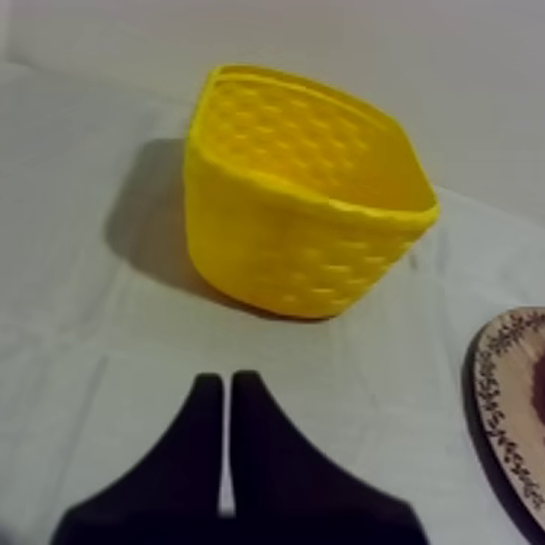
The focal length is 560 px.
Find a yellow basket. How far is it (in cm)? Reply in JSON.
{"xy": [312, 209], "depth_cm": 34.6}
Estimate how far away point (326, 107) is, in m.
0.530
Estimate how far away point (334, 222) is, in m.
0.351
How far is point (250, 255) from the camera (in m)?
0.386
